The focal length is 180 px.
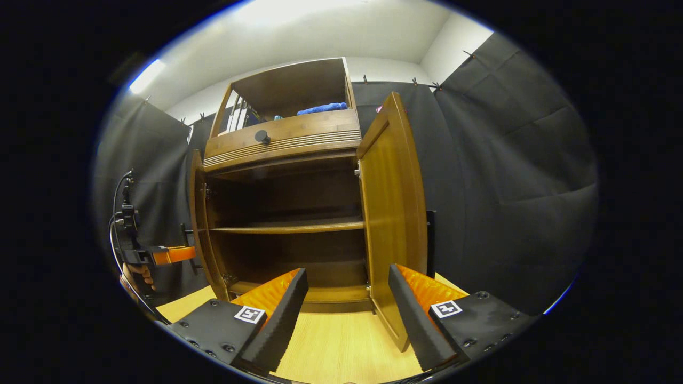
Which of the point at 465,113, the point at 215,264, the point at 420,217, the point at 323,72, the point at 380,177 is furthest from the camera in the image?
the point at 465,113

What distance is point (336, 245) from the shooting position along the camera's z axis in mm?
840

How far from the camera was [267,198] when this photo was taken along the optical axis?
856mm

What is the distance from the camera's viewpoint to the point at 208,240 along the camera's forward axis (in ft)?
1.481

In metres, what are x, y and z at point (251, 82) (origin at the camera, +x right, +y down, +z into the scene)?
(-0.464, -0.658, 0.588)

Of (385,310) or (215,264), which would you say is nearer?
(385,310)

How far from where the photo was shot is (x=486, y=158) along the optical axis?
27.61 inches

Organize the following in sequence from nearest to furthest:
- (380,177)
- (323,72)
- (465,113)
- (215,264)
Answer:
1. (380,177)
2. (215,264)
3. (323,72)
4. (465,113)

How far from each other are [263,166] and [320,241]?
534 mm

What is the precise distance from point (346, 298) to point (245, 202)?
67.5 cm

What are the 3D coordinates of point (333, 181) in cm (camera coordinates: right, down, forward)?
(-4.4, -8.5, 85.0)

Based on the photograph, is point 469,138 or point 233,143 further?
point 469,138

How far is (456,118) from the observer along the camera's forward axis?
86.5cm

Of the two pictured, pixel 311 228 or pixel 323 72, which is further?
pixel 323 72

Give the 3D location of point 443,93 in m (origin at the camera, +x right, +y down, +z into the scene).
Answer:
(0.775, -0.896, 0.905)

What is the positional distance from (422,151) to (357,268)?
84.0cm

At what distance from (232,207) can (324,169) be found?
453 mm

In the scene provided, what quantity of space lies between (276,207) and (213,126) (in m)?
0.562

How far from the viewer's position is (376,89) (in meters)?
0.987

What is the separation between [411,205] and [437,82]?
1490 mm

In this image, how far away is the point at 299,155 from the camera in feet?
1.585

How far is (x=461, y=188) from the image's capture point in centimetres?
87.9

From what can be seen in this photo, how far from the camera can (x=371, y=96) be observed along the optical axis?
977 mm
